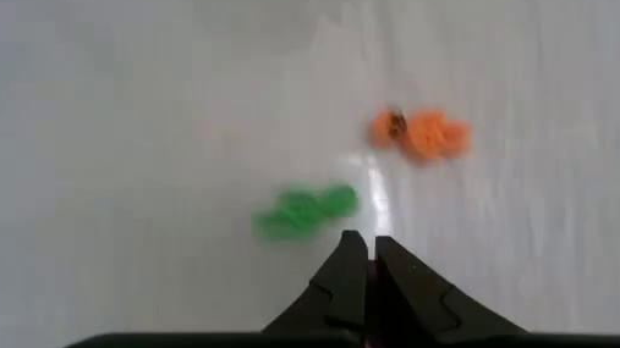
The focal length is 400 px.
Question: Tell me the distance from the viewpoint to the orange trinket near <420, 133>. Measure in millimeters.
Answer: 136 millimeters.

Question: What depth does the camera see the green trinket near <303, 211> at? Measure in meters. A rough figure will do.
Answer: 0.13 meters.

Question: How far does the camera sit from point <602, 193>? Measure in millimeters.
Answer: 141 millimeters.

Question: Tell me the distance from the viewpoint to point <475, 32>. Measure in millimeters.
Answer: 151 millimeters.

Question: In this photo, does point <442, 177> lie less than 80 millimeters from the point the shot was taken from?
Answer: No.

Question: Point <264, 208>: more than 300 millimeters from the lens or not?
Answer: No.

